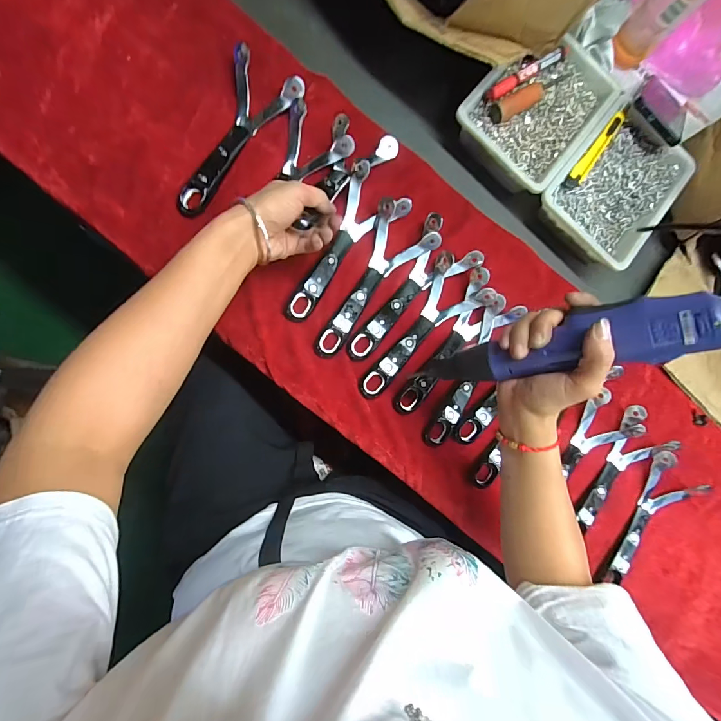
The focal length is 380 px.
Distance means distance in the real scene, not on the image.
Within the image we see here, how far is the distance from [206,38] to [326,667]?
2.044ft

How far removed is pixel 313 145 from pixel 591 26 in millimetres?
388

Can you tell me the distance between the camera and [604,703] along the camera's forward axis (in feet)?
0.674

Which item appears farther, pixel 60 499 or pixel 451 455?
pixel 451 455

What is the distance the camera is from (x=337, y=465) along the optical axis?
0.626 meters

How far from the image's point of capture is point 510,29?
45.3cm

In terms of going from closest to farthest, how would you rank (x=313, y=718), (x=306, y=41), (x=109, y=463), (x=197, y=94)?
(x=313, y=718)
(x=109, y=463)
(x=197, y=94)
(x=306, y=41)

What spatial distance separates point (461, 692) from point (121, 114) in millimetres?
603

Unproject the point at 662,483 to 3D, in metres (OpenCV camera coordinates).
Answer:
(0.414, 0.168, 0.521)

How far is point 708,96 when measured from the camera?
0.604 m

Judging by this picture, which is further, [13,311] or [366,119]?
[13,311]

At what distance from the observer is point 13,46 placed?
1.365ft

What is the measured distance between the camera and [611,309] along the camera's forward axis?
302 millimetres

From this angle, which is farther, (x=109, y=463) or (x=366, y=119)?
(x=366, y=119)

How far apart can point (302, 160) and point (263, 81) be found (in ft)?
0.348

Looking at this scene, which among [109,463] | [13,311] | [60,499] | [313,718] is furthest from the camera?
[13,311]

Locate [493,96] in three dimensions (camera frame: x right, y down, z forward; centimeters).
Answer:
(16.4, -32.5, 46.8)

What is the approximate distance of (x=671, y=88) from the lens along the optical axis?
1.913 ft

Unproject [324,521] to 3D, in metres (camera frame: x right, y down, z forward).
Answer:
(-0.041, 0.183, 0.432)

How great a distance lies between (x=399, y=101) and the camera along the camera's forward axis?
1.642 feet

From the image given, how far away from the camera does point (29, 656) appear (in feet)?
0.537

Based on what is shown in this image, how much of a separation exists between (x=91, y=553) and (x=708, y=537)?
28.54 inches

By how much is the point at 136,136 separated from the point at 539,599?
625 mm
